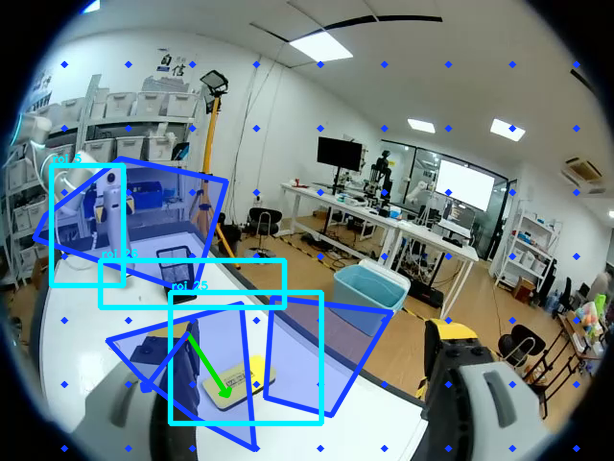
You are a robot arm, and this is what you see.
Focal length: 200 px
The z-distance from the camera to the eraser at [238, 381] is 22 cm.
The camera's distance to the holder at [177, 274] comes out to 33 cm.
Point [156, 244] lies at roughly 53 cm from the camera.
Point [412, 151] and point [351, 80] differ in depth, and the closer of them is point [351, 80].
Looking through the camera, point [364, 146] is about 220 cm away.
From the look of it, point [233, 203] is 270 cm from the camera.
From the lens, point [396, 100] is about 286 cm away.
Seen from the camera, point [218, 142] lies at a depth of 218 cm.
